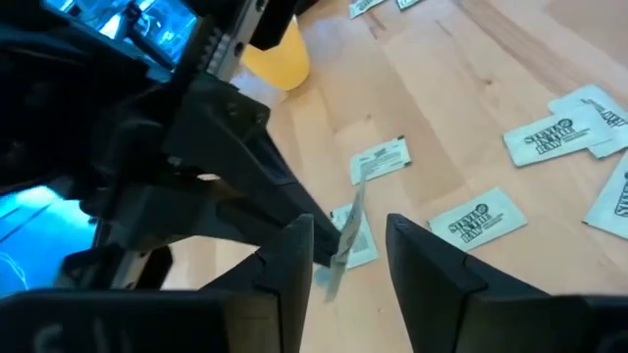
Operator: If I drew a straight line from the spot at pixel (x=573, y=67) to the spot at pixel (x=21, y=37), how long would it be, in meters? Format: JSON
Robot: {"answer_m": 0.349}
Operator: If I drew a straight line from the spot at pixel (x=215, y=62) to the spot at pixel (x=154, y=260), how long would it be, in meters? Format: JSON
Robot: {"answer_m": 0.113}
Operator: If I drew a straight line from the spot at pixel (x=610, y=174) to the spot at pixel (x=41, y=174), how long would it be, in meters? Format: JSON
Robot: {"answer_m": 0.315}
